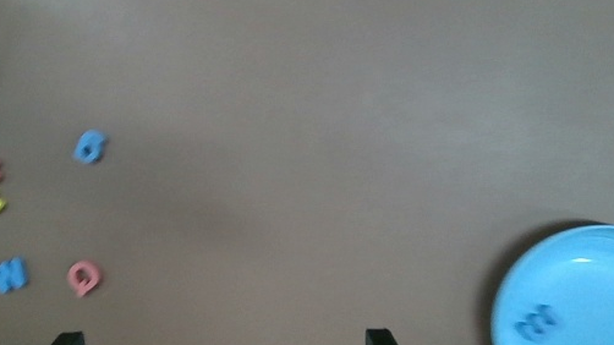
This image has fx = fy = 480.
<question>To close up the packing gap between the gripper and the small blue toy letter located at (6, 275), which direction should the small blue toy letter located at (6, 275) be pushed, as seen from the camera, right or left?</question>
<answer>right</answer>
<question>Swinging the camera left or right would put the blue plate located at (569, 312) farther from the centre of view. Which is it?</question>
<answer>left</answer>
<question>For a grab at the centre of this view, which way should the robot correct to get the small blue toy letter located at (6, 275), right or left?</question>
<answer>left</answer>
